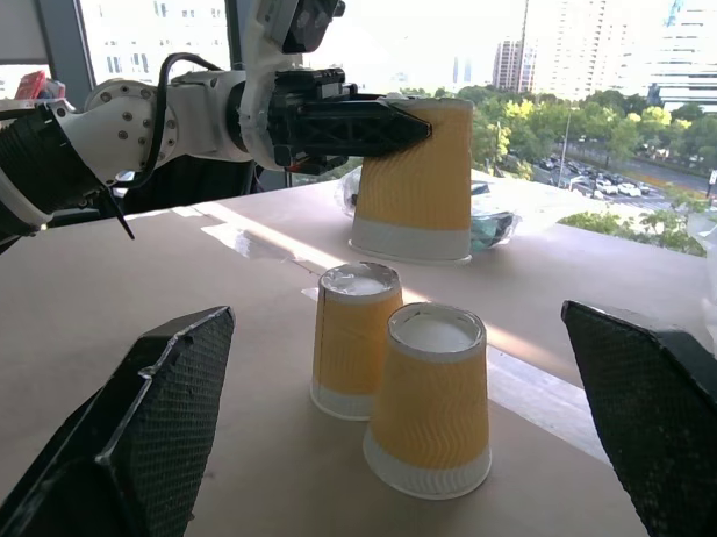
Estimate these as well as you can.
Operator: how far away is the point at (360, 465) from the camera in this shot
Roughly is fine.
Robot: approximately 0.26m
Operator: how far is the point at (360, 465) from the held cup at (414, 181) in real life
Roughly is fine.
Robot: approximately 0.16m
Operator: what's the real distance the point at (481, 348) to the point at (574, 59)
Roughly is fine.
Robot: approximately 0.77m
